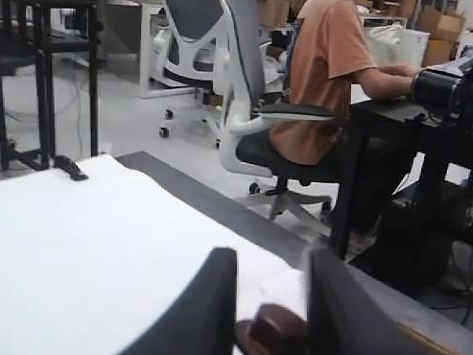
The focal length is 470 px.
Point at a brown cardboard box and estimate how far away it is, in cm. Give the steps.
Position in the image: (440, 25)
Endpoints: (419, 18), (460, 31)
Size in the image = √((460 - 419)² + (31 - 18)²) = 43 px
Physical size ≈ 48.8 cm
Distance from the camera = focal length · physical size / size in the image = 470 · 48.8 / 43 = 533.4 cm
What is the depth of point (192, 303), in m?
0.09
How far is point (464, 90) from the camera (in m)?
1.03
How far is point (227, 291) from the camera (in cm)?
9.6
